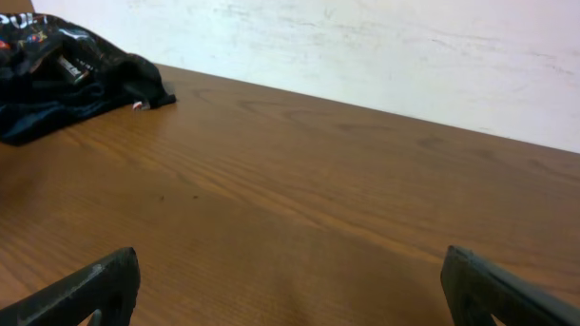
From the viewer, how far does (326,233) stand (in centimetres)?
33.0

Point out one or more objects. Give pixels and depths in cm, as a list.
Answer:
- jersey (57, 70): 45.4 cm

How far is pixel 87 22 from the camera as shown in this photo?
79.2cm

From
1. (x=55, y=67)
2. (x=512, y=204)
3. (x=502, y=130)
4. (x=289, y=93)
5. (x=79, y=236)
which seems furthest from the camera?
(x=289, y=93)

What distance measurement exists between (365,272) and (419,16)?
0.419 metres

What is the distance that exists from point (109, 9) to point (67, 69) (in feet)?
1.254

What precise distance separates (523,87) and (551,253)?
0.284m

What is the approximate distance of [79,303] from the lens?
71 millimetres

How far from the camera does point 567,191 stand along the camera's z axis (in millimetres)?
418

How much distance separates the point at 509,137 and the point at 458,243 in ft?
1.026

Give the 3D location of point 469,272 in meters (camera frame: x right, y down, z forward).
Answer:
(0.049, 0.030, 0.084)

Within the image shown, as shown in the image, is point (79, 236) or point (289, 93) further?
point (289, 93)

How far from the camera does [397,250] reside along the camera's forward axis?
12.52 inches

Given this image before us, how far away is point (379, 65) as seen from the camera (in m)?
0.555

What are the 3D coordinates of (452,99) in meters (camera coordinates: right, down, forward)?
(0.284, -0.111, 0.537)

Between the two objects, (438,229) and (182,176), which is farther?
(182,176)

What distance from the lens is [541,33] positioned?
44.6cm

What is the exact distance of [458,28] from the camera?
48.1 centimetres
